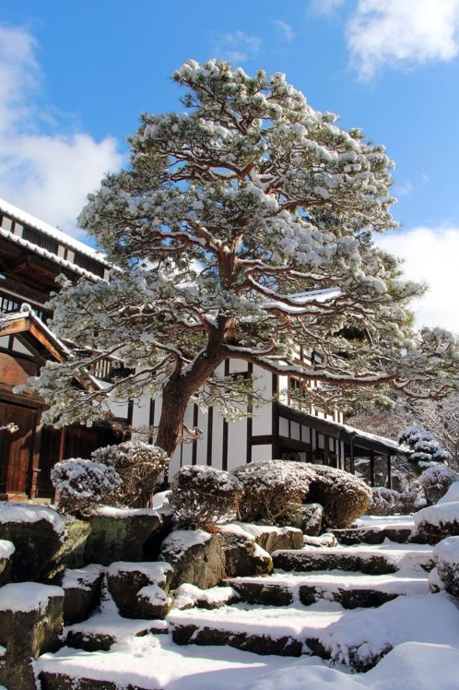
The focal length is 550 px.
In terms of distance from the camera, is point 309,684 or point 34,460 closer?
point 309,684

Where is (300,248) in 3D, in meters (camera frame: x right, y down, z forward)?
(1.07, -1.47, 8.35)

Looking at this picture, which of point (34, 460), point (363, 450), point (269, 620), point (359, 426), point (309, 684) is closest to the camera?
point (309, 684)

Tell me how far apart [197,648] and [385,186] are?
8.04 meters

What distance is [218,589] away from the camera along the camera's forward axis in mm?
6944

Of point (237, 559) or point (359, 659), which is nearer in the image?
point (359, 659)

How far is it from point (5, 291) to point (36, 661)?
41.9ft

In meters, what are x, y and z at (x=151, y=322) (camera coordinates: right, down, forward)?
(-1.33, -0.39, 9.35)

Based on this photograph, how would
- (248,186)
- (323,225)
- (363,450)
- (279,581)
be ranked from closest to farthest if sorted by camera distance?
1. (279,581)
2. (248,186)
3. (323,225)
4. (363,450)

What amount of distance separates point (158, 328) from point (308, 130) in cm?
427

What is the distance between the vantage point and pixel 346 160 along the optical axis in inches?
350

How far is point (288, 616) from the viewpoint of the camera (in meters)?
5.90

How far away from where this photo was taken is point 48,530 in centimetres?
641

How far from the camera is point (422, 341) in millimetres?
8878

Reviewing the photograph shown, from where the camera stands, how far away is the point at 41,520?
21.1ft

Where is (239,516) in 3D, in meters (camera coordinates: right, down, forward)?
(0.17, 2.93, 9.39)

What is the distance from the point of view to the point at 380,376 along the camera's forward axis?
9.24 m

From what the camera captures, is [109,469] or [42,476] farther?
[42,476]

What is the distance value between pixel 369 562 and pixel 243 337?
197 inches

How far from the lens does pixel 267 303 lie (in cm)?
1045

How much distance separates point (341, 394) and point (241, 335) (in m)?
2.31

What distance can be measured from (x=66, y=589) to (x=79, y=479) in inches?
55.2

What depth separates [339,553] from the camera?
7.86 m
